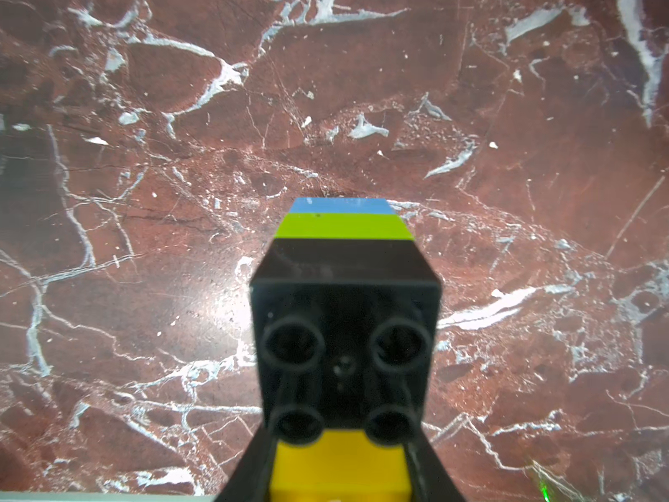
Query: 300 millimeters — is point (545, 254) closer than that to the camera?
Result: Yes.
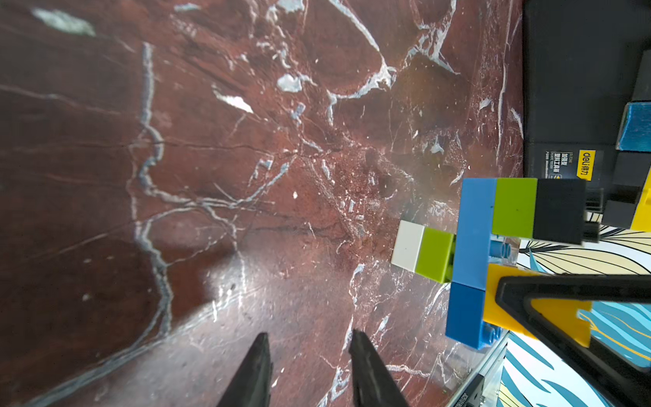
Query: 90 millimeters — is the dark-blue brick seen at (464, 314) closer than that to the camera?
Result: No.
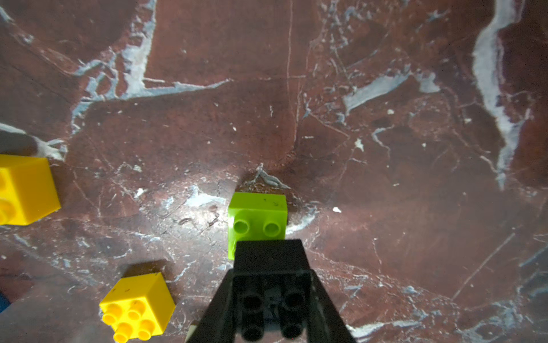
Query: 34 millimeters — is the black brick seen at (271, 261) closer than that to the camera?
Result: No.
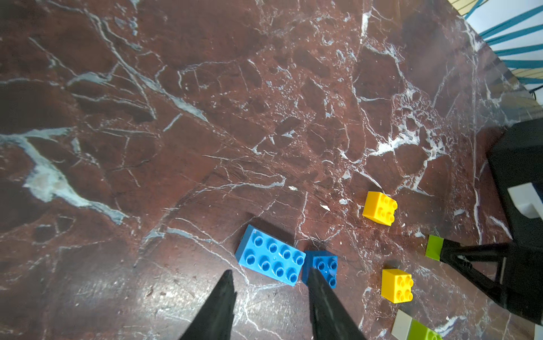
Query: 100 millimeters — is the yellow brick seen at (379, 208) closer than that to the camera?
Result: No.
